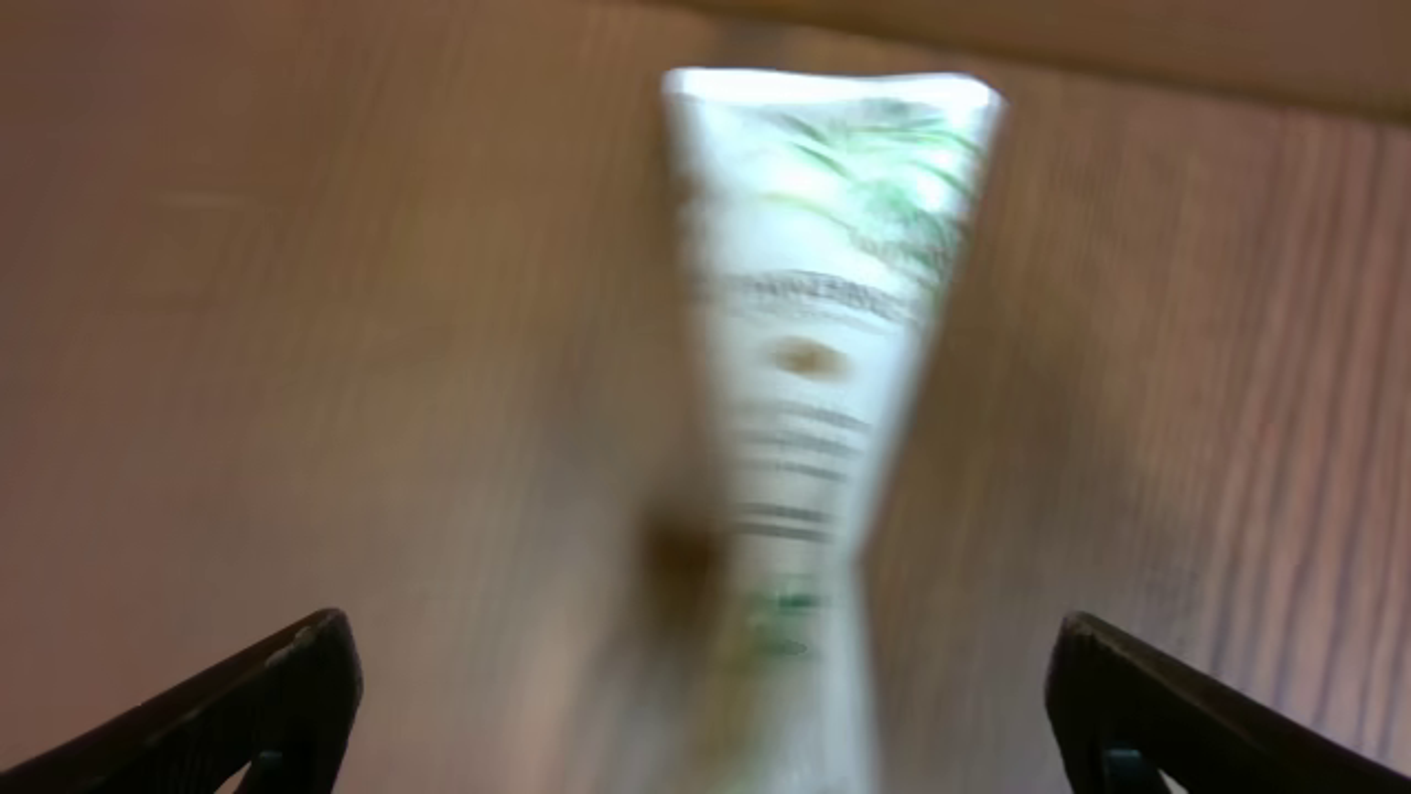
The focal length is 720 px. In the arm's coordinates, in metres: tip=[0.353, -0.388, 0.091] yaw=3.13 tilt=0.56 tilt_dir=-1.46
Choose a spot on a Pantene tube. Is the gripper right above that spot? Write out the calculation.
Pantene tube: pixel (830, 164)
Spot straight below the gripper: (726, 571)
Error right in the image ~ 0.024 m
Error up in the image ~ 0.091 m
Image right, in the arm's axes = (cos(yaw), sin(yaw)) = (cos(3.13), sin(3.13)) = (-1.000, 0.012)
Image up, in the arm's axes = (-sin(yaw), cos(yaw)) = (-0.012, -1.000)
Move = error right * image right + error up * image up = 0.024 * (-1.000, 0.012) + 0.091 * (-0.012, -1.000) = (-0.025, -0.091) m
Goal = tip + move = (0.353, -0.388) + (-0.025, -0.091) = (0.328, -0.479) m
Length of the move = sqrt((-0.025)**2 + (-0.091)**2) = 0.094 m
Lined up (within 0.02 m)? 0.094 >= 0.02, so no
